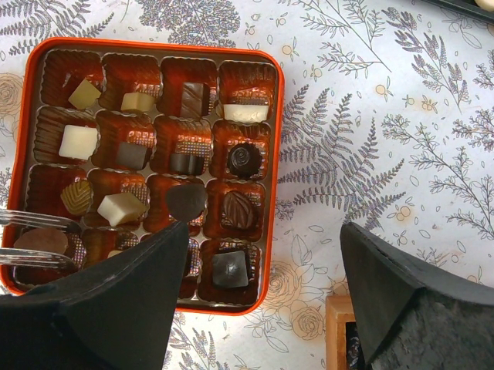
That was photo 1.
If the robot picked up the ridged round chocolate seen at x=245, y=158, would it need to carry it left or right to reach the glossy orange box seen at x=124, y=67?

Left

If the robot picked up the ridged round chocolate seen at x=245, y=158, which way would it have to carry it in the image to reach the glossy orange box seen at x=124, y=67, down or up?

Up

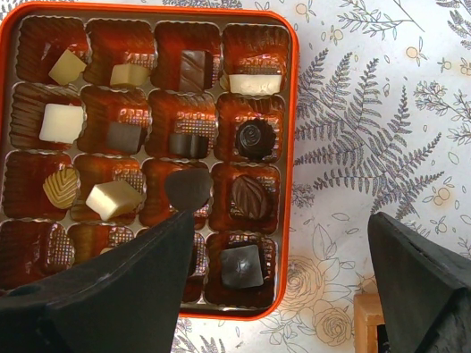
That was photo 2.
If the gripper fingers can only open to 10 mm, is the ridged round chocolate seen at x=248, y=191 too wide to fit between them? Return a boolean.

True

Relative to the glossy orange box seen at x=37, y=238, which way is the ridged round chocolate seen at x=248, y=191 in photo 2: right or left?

Right

